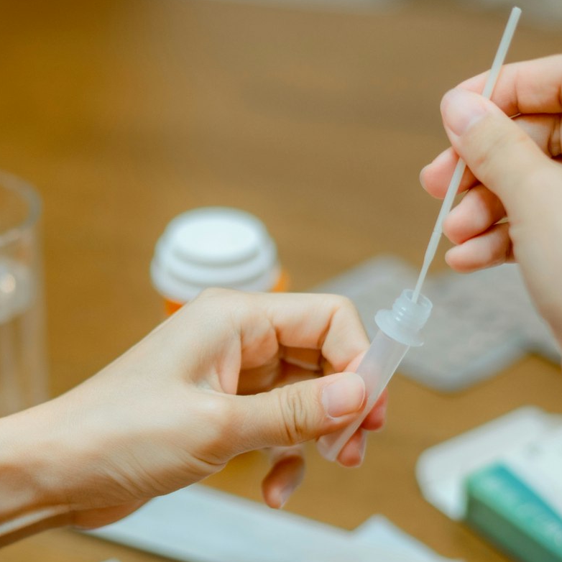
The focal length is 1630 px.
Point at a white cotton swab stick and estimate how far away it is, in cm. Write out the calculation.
Location: (461, 162)
Edge pixels: (412, 298), (516, 9)
Size in the image = √((516 − 412)² + (298 − 9)²) = 307 px
Real size ≈ 10.0 cm
Depth = focal length × real size ÷ size in the image = 1630 × 10.0 ÷ 307 = 53.1 cm
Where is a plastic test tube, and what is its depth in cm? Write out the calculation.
Location: (381, 361)
Edge pixels: (328, 460), (418, 295)
Size in the image = √((418 − 328)² + (460 − 295)²) = 188 px
Real size ≈ 6.3 cm
Depth = focal length × real size ÷ size in the image = 1630 × 6.3 ÷ 188 = 54.6 cm
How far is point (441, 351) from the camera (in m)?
0.746
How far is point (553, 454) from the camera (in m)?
0.646
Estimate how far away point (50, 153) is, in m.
0.913
